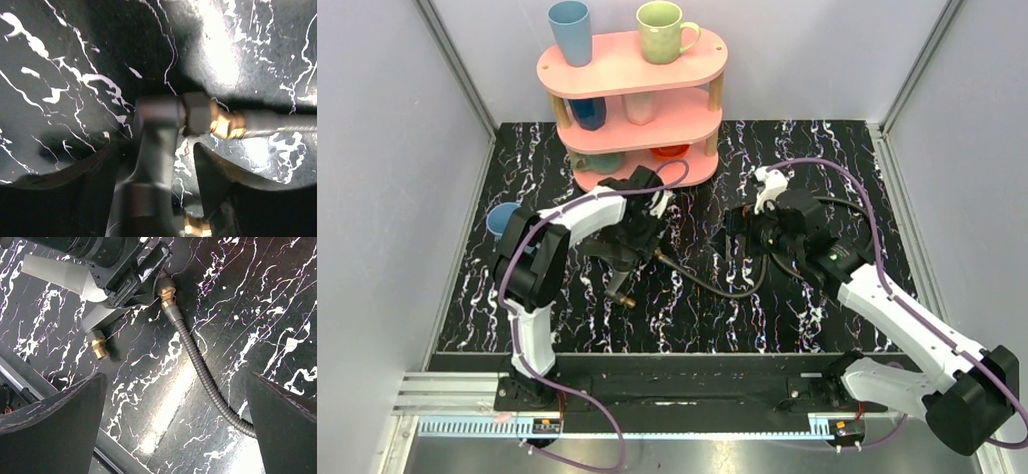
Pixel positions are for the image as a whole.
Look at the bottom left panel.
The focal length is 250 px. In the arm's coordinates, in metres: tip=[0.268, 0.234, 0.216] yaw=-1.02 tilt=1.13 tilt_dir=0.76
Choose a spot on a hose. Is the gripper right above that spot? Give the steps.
Hose: pixel (199, 360)
Spot straight below the gripper: (234, 387)
Gap right in the picture ≈ -0.047 m
Gap up in the picture ≈ 0.040 m
Picture right, in the arm's axes = (cos(yaw), sin(yaw)) = (cos(-1.02), sin(-1.02)) = (0.523, -0.852)
Picture up, in the arm's axes = (-sin(yaw), cos(yaw)) = (0.852, 0.523)
Move = gap right * picture right + gap up * picture up = -0.047 * (0.523, -0.852) + 0.040 * (0.852, 0.523) = (0.009, 0.061) m
Goal = tip + move = (0.268, 0.234) + (0.009, 0.061) = (0.277, 0.295) m
Distance to move = sqrt(0.009^2 + 0.061^2) = 0.062 m
Lined up (within 0.02 m)? 0.062 >= 0.02, so no
